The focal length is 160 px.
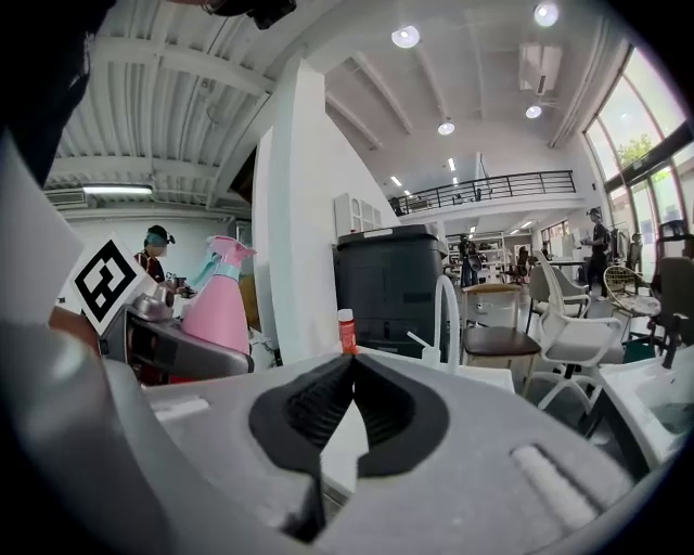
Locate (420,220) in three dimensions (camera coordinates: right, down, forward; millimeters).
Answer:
(2279, -1740, 4897)

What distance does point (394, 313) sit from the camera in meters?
0.756

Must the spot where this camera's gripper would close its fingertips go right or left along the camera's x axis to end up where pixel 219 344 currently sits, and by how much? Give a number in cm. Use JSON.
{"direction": "left", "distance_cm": 11.3}

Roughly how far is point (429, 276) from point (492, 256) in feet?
20.442

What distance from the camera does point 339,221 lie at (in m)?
2.156

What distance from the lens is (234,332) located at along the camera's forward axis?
5.50 inches

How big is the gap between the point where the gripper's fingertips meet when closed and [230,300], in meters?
0.129

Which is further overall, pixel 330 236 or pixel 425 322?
pixel 330 236

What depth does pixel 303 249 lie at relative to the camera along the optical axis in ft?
2.234

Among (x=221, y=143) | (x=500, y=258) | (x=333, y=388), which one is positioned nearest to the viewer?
(x=333, y=388)

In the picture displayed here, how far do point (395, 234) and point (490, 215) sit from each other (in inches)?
225.21

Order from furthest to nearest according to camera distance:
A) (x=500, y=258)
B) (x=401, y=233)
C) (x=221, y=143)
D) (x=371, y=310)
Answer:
(x=500, y=258) → (x=221, y=143) → (x=371, y=310) → (x=401, y=233)

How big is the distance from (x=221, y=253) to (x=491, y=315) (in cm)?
315.4

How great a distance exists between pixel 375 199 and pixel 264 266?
2.458 m

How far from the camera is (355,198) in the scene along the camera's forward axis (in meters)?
2.179

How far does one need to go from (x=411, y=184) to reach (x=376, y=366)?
6754mm

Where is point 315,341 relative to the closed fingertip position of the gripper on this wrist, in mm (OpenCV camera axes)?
(-151, 257, 603)

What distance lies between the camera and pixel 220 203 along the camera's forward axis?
2.683m

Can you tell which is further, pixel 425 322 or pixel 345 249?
pixel 345 249

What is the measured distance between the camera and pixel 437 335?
43.7 cm

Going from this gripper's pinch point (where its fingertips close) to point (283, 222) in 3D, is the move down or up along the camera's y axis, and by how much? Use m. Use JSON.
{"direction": "up", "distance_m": 0.275}

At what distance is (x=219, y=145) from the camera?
1.486m

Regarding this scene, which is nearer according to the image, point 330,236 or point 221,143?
point 330,236

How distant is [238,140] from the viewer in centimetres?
130.5

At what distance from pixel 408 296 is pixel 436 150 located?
6.097 metres

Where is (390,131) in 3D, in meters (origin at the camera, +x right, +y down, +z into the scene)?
(1.262, -4.353, 3.970)

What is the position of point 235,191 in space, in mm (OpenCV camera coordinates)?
(-1994, -1463, 2356)
